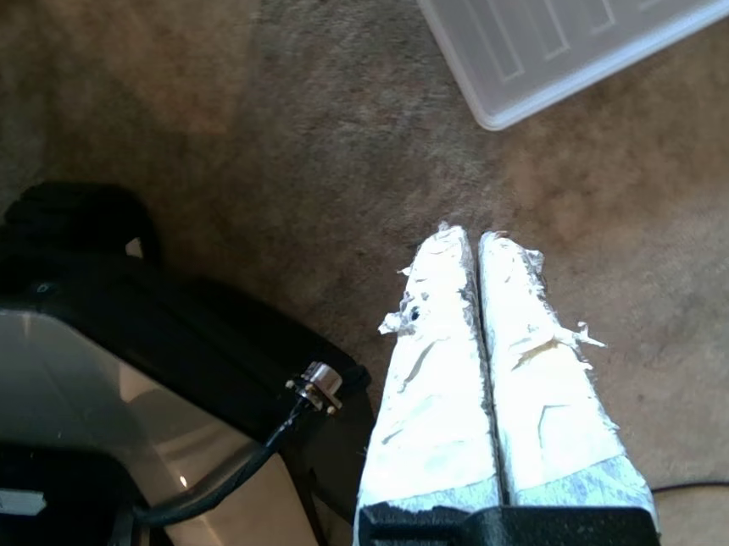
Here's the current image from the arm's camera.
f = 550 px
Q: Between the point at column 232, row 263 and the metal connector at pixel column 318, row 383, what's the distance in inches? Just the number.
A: 10.2
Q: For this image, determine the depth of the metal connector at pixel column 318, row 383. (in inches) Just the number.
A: 13.2
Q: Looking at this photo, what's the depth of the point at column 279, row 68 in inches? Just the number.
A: 18.6
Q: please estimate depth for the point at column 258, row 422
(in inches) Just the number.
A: 13.1
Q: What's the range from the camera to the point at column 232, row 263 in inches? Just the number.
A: 22.0
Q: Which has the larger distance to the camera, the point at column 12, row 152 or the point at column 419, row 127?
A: point at column 12, row 152
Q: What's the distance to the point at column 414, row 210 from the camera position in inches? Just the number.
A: 19.7
